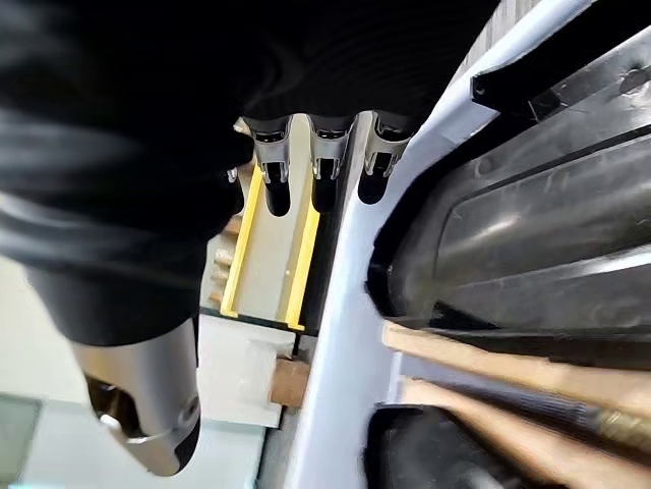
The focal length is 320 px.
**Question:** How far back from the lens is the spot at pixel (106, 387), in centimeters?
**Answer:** The depth is 7.0 centimeters.

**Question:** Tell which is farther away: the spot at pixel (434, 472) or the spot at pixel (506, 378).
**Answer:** Probably the spot at pixel (434, 472).

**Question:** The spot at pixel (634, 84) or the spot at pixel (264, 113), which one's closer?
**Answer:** The nearer one is the spot at pixel (264, 113).

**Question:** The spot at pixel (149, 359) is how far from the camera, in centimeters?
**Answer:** Somewhere near 6.9 centimeters.

